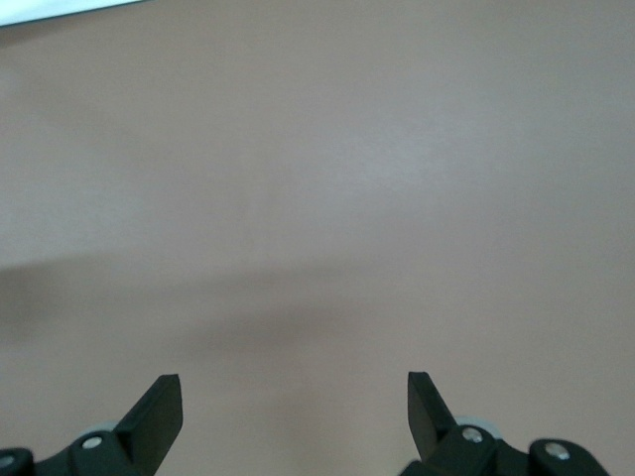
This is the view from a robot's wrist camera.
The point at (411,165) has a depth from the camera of 631 mm.
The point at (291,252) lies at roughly 657 mm from the camera.
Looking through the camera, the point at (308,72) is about 629 mm away.
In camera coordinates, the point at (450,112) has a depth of 619 mm.
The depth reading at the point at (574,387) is 644 mm.
